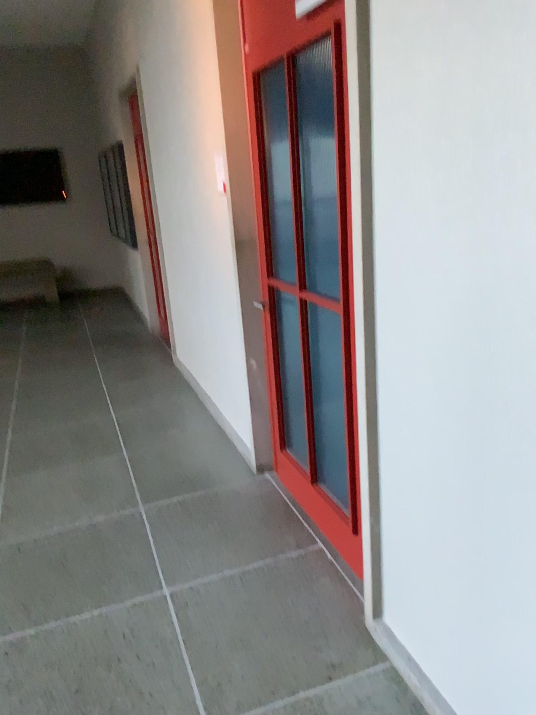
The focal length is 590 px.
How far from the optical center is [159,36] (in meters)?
3.87

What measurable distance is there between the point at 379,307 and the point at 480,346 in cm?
44

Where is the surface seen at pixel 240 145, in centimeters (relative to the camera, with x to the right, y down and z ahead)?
(-12, -94, 271)

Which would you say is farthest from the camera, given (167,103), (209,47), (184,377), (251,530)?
(184,377)

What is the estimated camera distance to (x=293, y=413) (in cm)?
275

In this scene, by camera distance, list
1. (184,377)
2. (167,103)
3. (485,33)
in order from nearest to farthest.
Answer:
1. (485,33)
2. (167,103)
3. (184,377)

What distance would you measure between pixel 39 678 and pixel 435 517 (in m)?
1.43

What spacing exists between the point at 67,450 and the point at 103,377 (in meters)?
1.33

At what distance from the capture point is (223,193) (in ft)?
9.48

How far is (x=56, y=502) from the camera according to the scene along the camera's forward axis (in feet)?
9.96

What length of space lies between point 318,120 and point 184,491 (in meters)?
2.25

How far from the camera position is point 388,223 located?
1.59 m

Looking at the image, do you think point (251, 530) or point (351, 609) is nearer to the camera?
point (351, 609)

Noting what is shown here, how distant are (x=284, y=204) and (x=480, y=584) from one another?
5.86 feet

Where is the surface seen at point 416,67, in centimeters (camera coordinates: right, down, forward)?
(34, -65, 137)

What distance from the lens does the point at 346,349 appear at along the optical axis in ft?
6.11

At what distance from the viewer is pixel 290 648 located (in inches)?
79.5

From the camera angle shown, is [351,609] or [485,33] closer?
[485,33]

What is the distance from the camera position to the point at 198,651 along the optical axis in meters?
2.04

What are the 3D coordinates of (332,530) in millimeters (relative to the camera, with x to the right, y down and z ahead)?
(250, 691, 2258)

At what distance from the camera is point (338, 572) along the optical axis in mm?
2322

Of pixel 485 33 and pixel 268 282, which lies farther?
pixel 268 282

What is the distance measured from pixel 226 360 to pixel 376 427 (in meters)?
1.68
